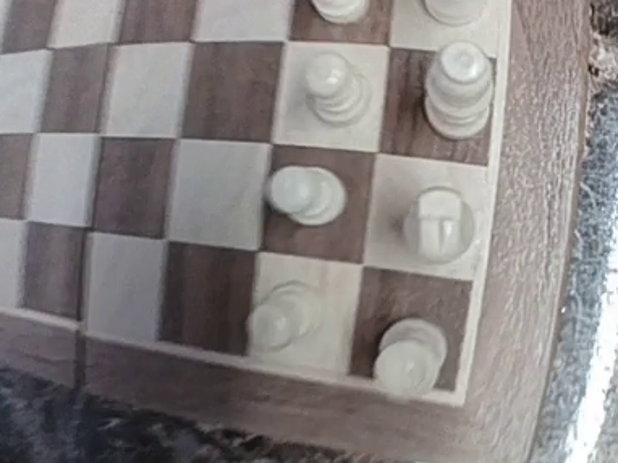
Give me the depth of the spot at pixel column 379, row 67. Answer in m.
0.149m

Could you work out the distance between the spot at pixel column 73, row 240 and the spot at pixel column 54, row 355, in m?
0.040m

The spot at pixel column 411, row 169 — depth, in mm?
146mm

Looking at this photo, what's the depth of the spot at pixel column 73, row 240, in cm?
17.1cm

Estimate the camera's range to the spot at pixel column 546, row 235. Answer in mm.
137mm

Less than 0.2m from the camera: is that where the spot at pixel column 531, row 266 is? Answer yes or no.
Yes

